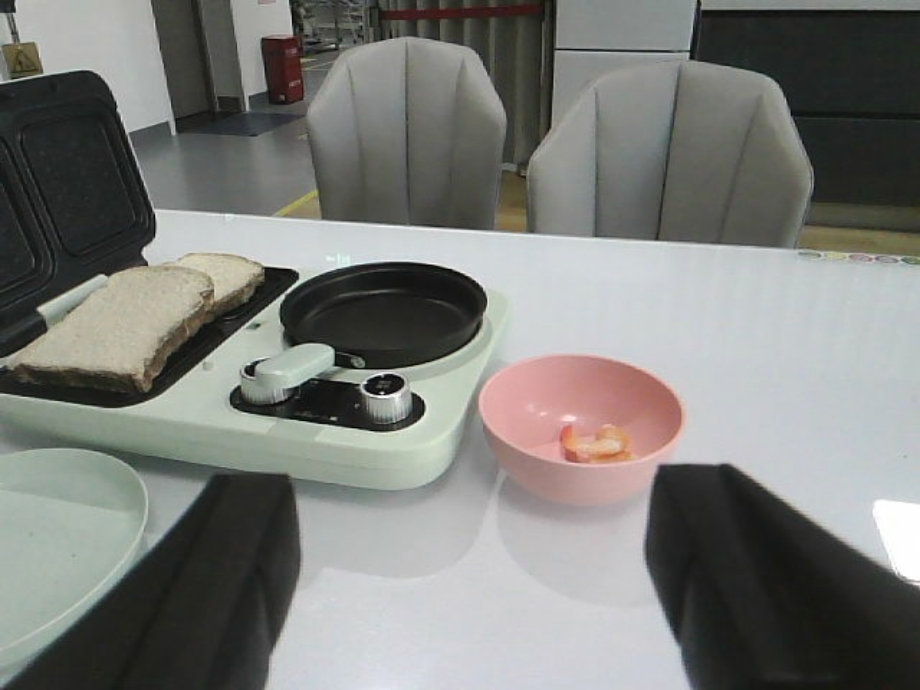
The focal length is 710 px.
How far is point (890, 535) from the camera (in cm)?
43.5
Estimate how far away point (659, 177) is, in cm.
131.9
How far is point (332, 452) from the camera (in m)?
0.43
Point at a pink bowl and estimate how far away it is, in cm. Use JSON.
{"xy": [541, 394], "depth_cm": 51.2}
